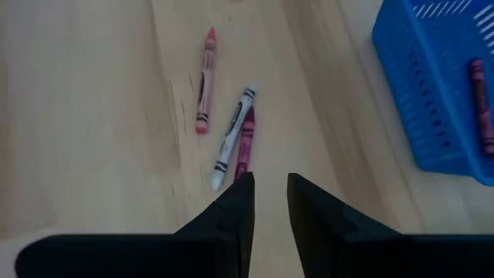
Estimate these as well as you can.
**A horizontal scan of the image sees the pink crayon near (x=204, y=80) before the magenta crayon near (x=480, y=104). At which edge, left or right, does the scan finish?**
Right

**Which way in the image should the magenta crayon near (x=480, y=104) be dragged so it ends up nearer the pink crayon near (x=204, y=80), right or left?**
Left

